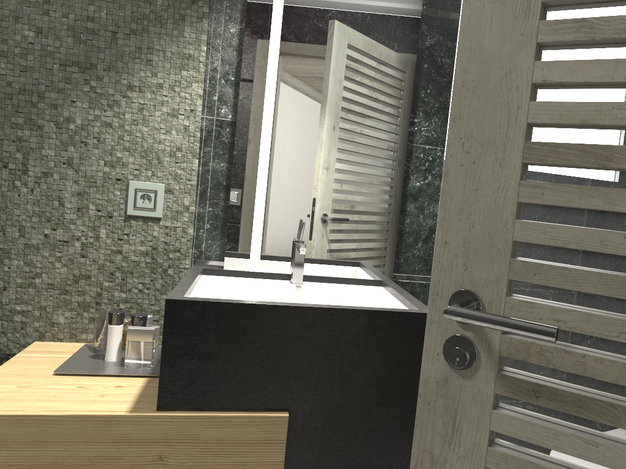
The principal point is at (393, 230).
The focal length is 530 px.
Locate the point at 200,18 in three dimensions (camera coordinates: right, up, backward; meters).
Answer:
(-0.73, 0.80, -2.01)

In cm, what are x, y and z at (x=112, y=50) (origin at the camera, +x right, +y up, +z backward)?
(-102, 66, -195)

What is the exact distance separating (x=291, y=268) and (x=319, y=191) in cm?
32

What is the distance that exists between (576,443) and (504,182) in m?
0.43

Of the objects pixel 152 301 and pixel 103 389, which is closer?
pixel 103 389

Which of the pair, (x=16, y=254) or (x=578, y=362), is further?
(x=16, y=254)

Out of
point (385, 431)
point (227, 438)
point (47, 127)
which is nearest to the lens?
point (227, 438)

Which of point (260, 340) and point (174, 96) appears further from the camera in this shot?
point (174, 96)

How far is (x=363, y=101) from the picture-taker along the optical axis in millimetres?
2142

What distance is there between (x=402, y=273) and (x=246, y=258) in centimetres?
65

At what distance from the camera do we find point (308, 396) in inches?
63.2

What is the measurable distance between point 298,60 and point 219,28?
317mm

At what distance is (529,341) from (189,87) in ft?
5.52

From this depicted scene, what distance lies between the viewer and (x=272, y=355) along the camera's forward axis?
1.57 metres

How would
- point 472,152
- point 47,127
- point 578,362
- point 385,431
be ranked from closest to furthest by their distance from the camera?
point 578,362, point 472,152, point 385,431, point 47,127

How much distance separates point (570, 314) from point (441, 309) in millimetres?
224

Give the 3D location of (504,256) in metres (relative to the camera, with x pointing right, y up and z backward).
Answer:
(0.19, -0.04, -0.90)

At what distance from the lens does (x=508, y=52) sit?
90 cm

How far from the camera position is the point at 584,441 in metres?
0.84

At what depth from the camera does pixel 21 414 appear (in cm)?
140

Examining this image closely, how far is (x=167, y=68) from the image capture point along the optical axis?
6.55ft

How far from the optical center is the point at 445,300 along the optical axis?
96cm

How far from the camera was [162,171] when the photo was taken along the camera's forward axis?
203cm
